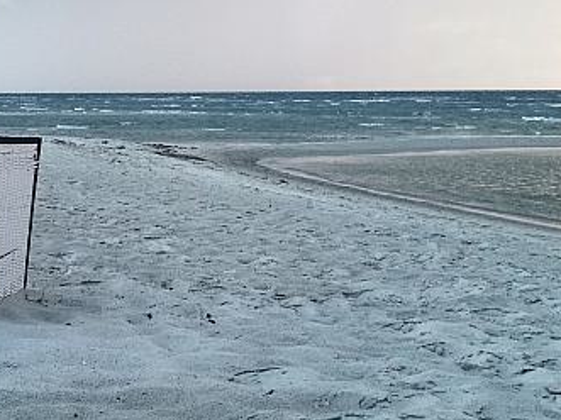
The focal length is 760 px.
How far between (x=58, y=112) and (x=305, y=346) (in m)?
53.9

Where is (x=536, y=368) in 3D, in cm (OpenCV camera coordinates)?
(142, 89, 469)

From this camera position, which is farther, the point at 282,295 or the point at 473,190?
the point at 473,190

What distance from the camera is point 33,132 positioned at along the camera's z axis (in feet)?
99.7

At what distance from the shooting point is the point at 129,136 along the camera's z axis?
30.8 metres

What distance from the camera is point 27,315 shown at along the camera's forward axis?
15.5 ft

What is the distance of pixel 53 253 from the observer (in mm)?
6768

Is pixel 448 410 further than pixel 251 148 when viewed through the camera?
No

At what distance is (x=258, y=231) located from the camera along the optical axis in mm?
8683

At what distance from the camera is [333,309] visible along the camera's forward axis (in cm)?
566

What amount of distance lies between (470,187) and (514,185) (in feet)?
3.08

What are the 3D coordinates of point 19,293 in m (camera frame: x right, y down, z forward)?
(-1.78, 0.58, 5.03)

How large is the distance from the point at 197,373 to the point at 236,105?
220 feet

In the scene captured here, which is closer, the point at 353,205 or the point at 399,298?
the point at 399,298

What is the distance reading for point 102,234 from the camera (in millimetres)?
7824

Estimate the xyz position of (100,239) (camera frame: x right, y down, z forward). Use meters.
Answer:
(-1.82, 0.30, 7.55)

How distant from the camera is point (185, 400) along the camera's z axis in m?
3.65

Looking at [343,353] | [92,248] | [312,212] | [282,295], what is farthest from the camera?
[312,212]

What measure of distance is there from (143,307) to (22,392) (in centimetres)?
182

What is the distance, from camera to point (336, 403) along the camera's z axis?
3.83m

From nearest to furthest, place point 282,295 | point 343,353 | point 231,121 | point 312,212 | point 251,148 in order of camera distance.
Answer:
point 343,353, point 282,295, point 312,212, point 251,148, point 231,121

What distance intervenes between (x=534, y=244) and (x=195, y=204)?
13.9ft

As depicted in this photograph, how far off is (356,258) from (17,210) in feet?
12.3
